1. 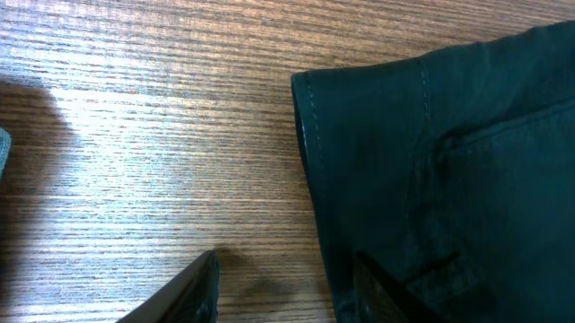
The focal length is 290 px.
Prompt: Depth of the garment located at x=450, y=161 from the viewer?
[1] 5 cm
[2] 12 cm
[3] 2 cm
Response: 2

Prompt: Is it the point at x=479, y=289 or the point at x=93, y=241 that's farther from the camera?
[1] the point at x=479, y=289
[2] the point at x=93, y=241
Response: 1

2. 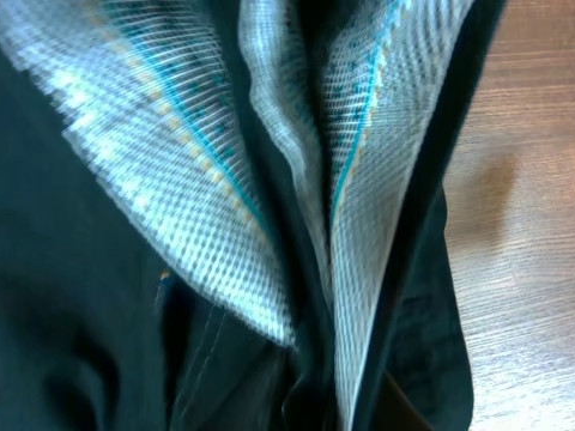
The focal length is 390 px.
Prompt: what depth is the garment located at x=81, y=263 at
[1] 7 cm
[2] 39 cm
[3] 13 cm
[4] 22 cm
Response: 4

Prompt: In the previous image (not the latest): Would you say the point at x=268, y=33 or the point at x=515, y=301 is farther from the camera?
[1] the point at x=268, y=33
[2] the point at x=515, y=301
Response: 2

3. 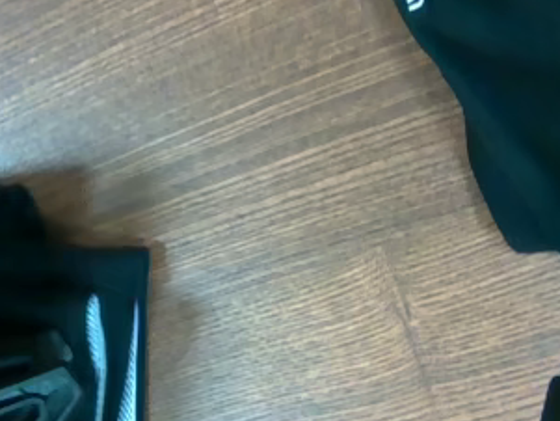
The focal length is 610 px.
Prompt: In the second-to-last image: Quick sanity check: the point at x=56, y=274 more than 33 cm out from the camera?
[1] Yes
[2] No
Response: 2

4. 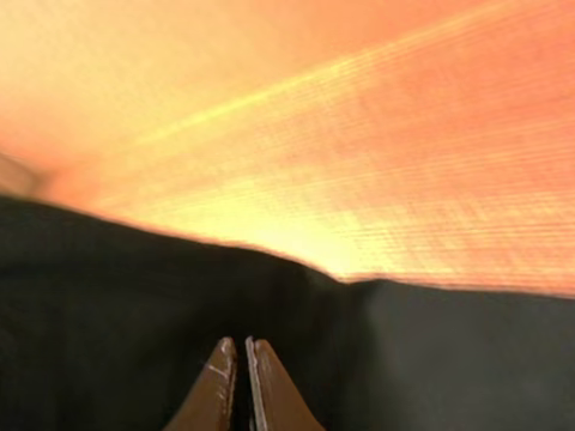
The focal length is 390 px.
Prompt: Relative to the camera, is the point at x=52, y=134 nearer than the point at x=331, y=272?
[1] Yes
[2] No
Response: 2

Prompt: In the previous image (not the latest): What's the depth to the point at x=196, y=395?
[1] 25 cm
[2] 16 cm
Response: 1

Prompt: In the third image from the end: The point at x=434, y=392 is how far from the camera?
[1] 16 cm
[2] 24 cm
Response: 2

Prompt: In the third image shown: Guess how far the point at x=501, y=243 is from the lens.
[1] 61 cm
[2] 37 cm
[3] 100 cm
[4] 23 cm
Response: 4

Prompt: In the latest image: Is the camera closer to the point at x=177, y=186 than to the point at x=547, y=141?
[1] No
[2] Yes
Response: 1

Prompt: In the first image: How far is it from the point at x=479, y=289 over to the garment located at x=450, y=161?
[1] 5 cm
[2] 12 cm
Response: 1

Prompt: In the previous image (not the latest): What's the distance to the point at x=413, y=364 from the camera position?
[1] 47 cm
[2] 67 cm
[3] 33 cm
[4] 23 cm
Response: 4

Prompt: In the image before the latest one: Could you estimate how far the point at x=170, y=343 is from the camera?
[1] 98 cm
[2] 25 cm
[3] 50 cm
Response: 2

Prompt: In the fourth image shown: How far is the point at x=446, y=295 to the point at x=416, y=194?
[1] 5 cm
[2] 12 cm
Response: 1

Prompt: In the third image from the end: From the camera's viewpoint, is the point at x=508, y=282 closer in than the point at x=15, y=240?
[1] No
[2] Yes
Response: 1

